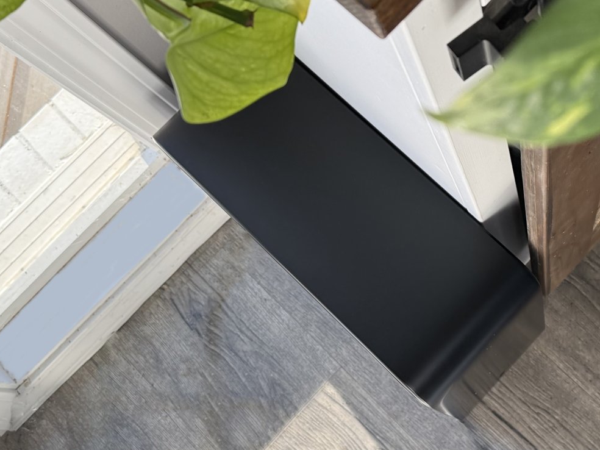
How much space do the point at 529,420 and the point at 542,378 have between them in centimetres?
7

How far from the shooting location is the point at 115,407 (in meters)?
1.27

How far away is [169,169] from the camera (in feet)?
3.69

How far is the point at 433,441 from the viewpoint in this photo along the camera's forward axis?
1.14m

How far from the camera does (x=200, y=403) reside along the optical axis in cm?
124

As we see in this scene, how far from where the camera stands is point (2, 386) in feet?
3.86

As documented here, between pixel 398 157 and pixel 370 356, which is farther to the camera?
pixel 370 356

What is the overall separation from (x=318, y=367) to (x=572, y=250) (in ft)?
1.84

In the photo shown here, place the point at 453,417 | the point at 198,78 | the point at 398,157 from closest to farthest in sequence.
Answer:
1. the point at 198,78
2. the point at 398,157
3. the point at 453,417

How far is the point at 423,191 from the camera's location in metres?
0.67

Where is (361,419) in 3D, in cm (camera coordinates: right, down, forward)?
(10, 33, 118)

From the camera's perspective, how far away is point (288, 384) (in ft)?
3.99

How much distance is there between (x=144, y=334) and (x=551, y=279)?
756 millimetres

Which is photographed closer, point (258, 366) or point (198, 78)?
point (198, 78)

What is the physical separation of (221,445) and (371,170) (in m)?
0.73

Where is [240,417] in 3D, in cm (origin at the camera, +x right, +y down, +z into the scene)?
(-10, 34, 122)

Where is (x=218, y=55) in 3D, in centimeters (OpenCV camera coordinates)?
(-3, -6, 23)

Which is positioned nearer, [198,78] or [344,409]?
[198,78]

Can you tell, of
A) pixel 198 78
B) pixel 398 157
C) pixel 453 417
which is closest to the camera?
pixel 198 78

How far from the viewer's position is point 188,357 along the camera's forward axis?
1.26m

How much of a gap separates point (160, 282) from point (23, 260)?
0.82 ft

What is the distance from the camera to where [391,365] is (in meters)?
0.64

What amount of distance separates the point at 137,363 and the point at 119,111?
61 cm
